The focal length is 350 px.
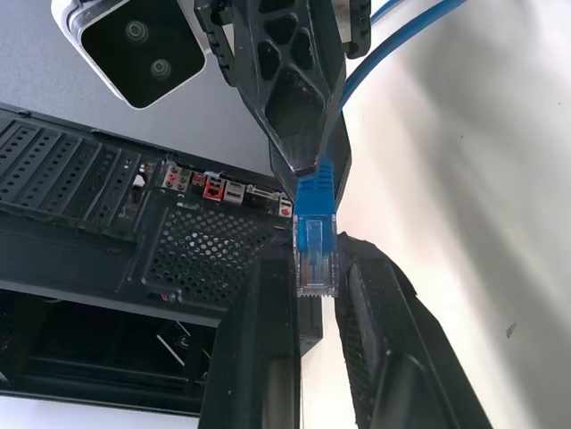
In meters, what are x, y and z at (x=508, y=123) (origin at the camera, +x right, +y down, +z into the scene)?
(0.103, -0.043, 0.162)

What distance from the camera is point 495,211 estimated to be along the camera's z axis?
0.514 ft

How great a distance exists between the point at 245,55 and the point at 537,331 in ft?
0.44

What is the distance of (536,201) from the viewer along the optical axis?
5.43 inches

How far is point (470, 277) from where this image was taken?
0.16m

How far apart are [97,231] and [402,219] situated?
25.9 cm

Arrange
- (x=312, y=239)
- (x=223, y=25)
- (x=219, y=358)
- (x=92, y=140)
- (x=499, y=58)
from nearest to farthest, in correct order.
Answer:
(x=219, y=358) → (x=312, y=239) → (x=223, y=25) → (x=499, y=58) → (x=92, y=140)

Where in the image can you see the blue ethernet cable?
(314, 234)

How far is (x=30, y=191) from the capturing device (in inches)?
12.76

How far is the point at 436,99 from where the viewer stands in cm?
22.5

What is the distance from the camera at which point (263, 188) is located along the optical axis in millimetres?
407

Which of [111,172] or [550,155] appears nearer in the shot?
[550,155]

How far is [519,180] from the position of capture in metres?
0.15

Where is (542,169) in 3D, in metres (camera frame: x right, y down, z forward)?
(0.102, -0.019, 0.139)

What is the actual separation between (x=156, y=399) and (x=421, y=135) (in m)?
0.56

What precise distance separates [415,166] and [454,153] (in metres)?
0.04

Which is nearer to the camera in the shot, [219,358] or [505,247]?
[219,358]

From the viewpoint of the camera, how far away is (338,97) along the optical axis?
3.12 inches
